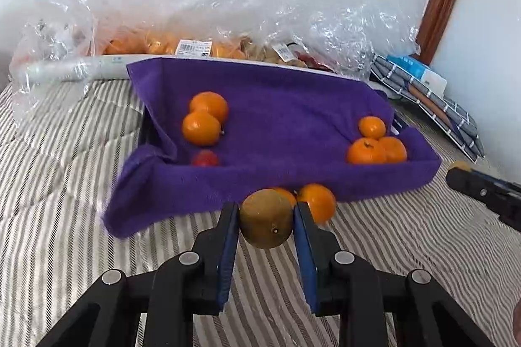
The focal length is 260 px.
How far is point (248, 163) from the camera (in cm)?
23.8
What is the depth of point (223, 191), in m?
0.184
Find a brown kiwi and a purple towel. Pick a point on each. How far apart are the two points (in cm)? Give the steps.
Brown kiwi: pixel (265, 214), depth ≈ 11.0 cm
Purple towel: pixel (291, 127), depth ≈ 30.2 cm
Difference across the image ≈ 5.8 cm
Depth difference = 30.2 - 11.0 = 19.2 cm
Total distance = √(difference across the image² + depth difference²) = √(5.8² + 19.2²) = 20.1 cm
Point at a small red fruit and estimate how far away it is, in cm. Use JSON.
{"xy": [205, 158], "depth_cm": 20.2}
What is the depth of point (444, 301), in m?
0.051
